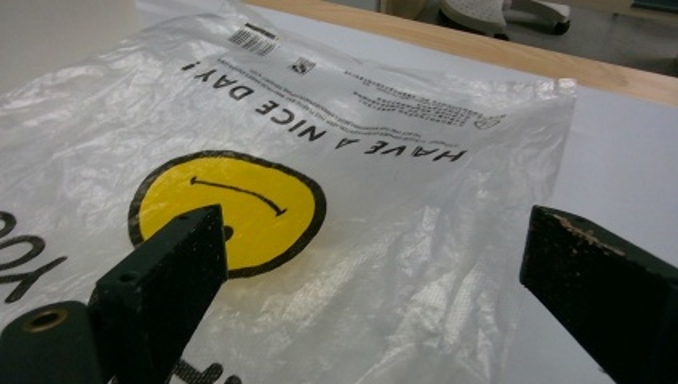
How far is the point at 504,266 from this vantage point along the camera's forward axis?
6.77 inches

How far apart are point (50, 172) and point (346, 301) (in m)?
0.22

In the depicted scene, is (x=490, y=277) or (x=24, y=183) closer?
(x=490, y=277)

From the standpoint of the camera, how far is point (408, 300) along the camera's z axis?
0.16 m

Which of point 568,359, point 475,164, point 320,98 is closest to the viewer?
point 568,359

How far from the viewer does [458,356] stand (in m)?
0.14

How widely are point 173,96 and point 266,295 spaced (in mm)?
204

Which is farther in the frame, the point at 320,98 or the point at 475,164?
the point at 320,98

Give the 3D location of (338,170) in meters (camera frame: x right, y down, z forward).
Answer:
(0.000, -0.014, 0.221)

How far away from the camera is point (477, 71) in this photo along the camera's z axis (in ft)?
1.01

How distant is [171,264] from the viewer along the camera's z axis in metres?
0.07

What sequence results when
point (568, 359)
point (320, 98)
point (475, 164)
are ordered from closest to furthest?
point (568, 359), point (475, 164), point (320, 98)

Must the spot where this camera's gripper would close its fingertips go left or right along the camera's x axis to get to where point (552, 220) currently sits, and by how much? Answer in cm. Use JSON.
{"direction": "right", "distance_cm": 4.1}

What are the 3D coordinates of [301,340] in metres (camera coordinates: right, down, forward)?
(-0.016, 0.064, 0.150)

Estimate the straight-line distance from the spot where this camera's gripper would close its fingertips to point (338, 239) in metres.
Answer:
0.07

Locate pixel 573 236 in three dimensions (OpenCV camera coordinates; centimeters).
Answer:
(5.1, 1.0, 7.5)

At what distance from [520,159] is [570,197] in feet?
0.12

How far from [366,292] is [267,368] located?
54mm

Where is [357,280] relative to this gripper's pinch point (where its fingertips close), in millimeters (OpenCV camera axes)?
(0, 36, 53)

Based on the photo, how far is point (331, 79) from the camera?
0.969ft

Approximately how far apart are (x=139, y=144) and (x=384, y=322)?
21.2 centimetres

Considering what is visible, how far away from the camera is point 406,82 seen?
0.29m

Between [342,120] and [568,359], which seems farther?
[342,120]

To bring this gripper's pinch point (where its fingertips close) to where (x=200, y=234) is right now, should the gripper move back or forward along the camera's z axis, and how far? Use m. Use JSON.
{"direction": "back", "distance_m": 0.033}

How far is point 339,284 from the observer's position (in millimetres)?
165

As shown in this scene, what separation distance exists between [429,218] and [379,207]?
2.8 cm

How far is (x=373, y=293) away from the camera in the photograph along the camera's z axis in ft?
0.53
